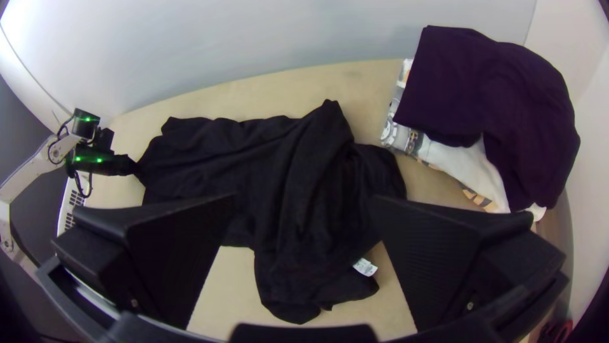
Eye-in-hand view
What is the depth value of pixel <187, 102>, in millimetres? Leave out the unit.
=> 509
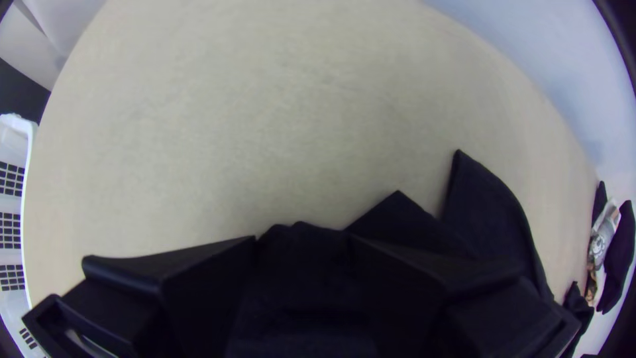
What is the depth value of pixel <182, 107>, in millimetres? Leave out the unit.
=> 129
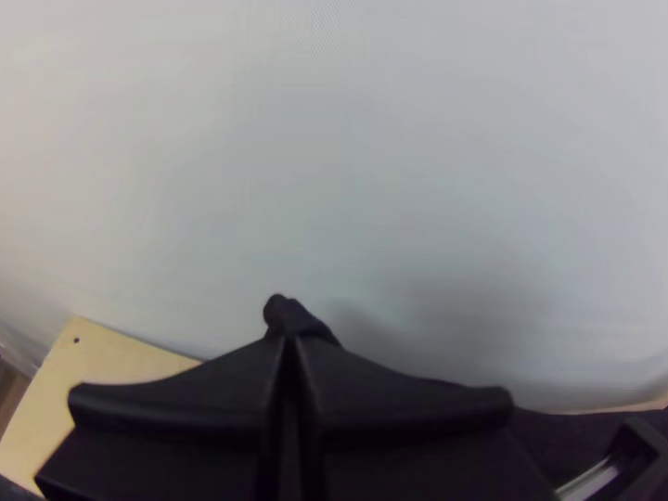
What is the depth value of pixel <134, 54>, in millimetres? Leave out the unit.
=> 112
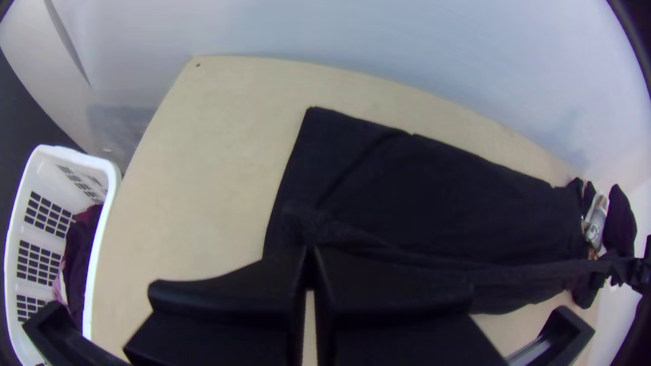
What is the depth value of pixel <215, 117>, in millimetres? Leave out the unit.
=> 275
